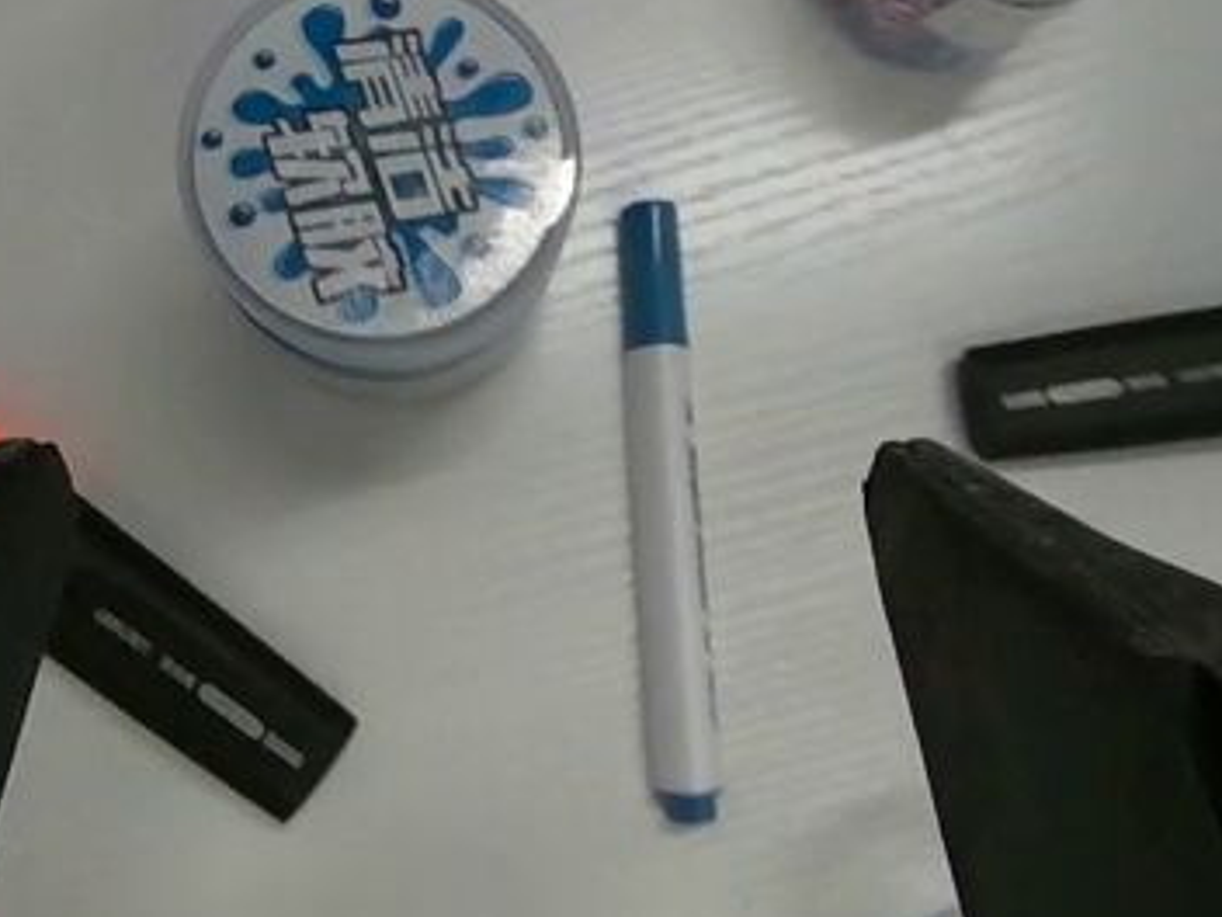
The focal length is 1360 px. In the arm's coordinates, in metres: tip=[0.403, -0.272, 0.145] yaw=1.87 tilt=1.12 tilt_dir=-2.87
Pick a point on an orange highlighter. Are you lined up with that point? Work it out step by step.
Orange highlighter: at (140, 637)
Spot straight below the gripper: (452, 542)
Gap right in the picture ≈ -0.058 m
Gap up in the picture ≈ -0.018 m
Picture right, in the arm's axes = (cos(yaw), sin(yaw)) = (cos(1.87), sin(1.87)) = (-0.295, 0.956)
Picture up, in the arm's axes = (-sin(yaw), cos(yaw)) = (-0.956, -0.295)
Move = gap right · picture right + gap up · picture up = -0.058 · (-0.295, 0.956) + (-0.018) · (-0.956, -0.295) = (0.034, -0.050) m
New position = tip + move = (0.403, -0.272) + (0.034, -0.050) = (0.437, -0.322) m
Length of the move = √(0.034² + (-0.050)²) = 0.060 m
Lined up (within 0.02 m)? 0.060 ≥ 0.02, so no
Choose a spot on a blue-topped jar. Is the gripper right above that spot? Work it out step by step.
Blue-topped jar: at (380, 126)
Spot straight below the gripper: (452, 542)
Gap right in the picture ≈ -0.012 m
Gap up in the picture ≈ 0.060 m
Picture right, in the arm's axes = (cos(yaw), sin(yaw)) = (cos(1.87), sin(1.87)) = (-0.295, 0.956)
Picture up, in the arm's axes = (-sin(yaw), cos(yaw)) = (-0.956, -0.295)
Move = gap right · picture right + gap up · picture up = -0.012 · (-0.295, 0.956) + 0.060 · (-0.956, -0.295) = (-0.054, -0.029) m
New position = tip + move = (0.403, -0.272) + (-0.054, -0.029) = (0.349, -0.301) m
Length of the move = √((-0.054)² + (-0.029)²) = 0.061 m
Lined up (within 0.02 m)? 0.061 ≥ 0.02, so no
